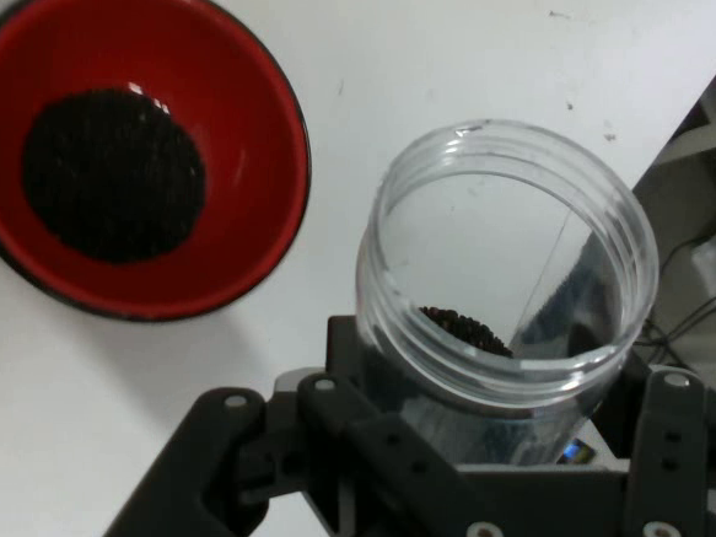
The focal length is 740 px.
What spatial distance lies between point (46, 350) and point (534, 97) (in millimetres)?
370

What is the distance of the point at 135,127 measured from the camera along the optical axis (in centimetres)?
36.9

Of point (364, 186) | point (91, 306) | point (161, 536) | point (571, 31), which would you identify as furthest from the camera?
point (571, 31)

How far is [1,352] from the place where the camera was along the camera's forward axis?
33.3cm

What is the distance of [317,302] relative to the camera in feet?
1.39

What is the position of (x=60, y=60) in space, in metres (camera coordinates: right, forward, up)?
(-0.135, 0.337, 0.094)

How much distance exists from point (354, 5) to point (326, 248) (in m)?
0.16

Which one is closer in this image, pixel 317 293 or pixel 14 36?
pixel 14 36

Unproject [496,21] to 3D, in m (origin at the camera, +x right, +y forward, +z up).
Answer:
(0.097, 0.525, 0.174)

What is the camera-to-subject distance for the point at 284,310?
1.349 feet

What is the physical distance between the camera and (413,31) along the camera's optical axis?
485 millimetres

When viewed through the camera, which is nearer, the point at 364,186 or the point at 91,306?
the point at 91,306

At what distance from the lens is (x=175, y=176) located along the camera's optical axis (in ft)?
1.24

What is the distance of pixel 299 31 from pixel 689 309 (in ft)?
4.03

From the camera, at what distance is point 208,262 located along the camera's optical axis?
358mm

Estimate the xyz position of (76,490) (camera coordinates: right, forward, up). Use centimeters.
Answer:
(-12.9, 34.3, -10.2)

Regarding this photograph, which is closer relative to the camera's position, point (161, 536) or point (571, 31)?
point (161, 536)

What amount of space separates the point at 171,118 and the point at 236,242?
76 millimetres

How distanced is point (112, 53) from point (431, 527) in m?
0.32

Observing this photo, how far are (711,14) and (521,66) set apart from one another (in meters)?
0.25

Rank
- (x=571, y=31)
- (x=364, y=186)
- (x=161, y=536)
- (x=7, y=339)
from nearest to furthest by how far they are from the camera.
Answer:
(x=161, y=536) < (x=7, y=339) < (x=364, y=186) < (x=571, y=31)

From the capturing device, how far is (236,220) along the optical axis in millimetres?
372

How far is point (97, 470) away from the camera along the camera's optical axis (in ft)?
1.15
